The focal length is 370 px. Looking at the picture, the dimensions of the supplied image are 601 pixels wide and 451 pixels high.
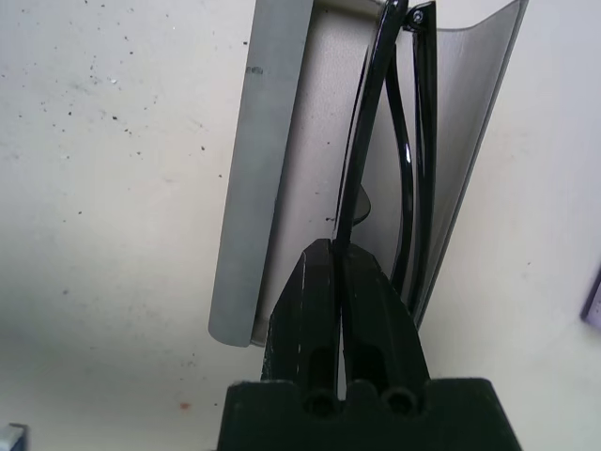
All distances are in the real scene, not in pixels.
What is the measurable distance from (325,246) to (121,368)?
0.486 feet

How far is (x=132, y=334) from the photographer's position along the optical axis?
19.0 centimetres

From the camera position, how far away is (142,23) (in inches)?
5.88

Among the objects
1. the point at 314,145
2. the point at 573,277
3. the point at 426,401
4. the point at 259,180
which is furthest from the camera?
the point at 573,277

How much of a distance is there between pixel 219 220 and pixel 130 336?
0.081 m

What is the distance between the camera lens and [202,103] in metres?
0.159

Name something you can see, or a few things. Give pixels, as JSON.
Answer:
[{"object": "black sunglasses", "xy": [407, 188]}]

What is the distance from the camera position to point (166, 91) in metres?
0.157

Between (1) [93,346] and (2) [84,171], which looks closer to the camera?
(2) [84,171]

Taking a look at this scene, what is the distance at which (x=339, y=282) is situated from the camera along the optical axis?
0.346 feet

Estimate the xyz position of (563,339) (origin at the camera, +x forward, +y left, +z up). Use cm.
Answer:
(19.9, -14.4, -6.3)

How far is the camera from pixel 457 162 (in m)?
0.163

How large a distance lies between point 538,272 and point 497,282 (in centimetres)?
2.1

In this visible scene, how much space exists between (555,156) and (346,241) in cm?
12.2

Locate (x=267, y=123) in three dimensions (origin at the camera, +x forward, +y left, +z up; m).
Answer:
(0.136, 0.012, 0.037)

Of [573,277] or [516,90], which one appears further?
[573,277]

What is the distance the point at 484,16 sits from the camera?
0.502ft

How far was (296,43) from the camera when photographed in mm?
130
